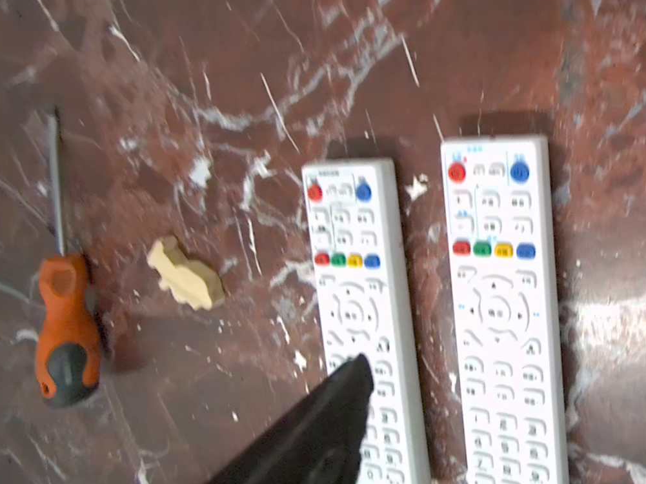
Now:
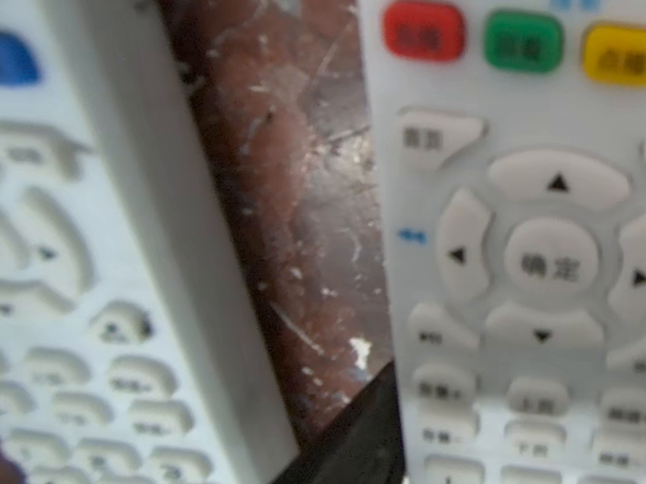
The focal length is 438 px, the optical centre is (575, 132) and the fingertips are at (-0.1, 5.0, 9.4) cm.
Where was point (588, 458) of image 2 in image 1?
[520, 400]
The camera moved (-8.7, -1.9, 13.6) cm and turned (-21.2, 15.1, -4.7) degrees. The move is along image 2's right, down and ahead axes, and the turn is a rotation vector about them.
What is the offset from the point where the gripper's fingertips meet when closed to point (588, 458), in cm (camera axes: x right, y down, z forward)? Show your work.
Match in image 1: (520, 400)
Lens distortion: small
Corrected for the turn = (520, 400) rotated by (21.2, -15.1, 4.7) degrees = (397, 212)
Shift in y = 212 - 458 = -246 px
Pixels from centre = 212 - 132 = 80 px
Depth = (focal length × move down - pixels from centre × move ahead) / shift = (438 × (-1.9) - 80 × 13.6) / (-246) = (-832.2 - 1088) / (-246) = -1920.2 / (-246) = 7.8 cm
Right of the camera ≈ 0.2 cm
Down from the camera ≈ 5.4 cm
Offset = (right, down, depth) - fingertips = (0.2, 5.4, 7.8) - (-0.1, 5.0, 9.4) = (0.3, 0.4, -1.6) cm
Between the fingers? yes
